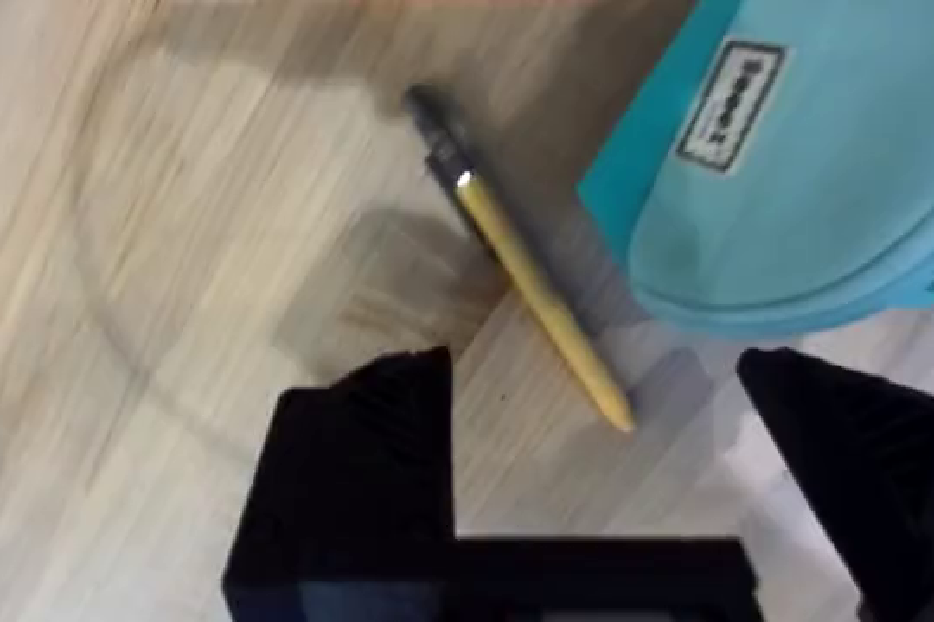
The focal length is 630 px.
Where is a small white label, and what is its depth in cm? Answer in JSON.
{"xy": [749, 61], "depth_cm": 16.6}
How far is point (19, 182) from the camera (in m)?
0.212
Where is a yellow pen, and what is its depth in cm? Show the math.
Location: (450, 165)
Opposite edges: (408, 91), (617, 427)
Span in pixels = √((617 - 408)² + (427 - 91)²) = 396 px
Actual span ≈ 14.2 cm
Distance = focal length × actual span / span in pixels = 630 × 14.2 / 396 = 22.6 cm
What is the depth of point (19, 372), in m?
0.232
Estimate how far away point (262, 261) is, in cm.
22.3
